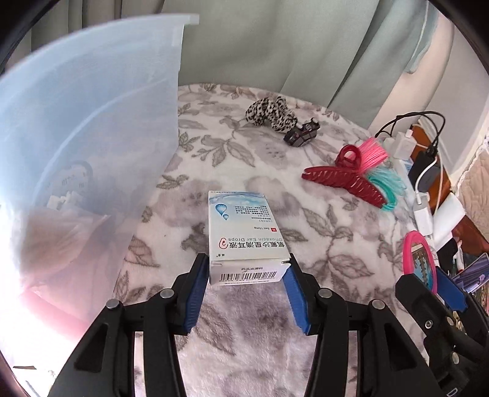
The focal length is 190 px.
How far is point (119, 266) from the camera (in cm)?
13.5
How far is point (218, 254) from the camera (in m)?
0.099
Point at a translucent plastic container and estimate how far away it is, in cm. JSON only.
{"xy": [121, 76], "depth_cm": 6.8}
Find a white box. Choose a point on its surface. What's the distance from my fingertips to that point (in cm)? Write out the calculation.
Where the fingertips would meet: pixel (243, 258), depth ≈ 13.1 cm
White box: pixel (248, 251), depth ≈ 10.3 cm
Forward = object depth - fingertip depth = 10.3 - 13.1 = -2.8 cm
Right of the fingertips ≈ 0.3 cm
Down from the fingertips ≈ -1.2 cm
Total distance = √(forward² + right² + down²) = √((-2.8)² + 0.3² + (-1.2)²) = 3.1 cm
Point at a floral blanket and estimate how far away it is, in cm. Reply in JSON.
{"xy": [245, 346], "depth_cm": 11.8}
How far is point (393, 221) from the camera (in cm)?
20.9
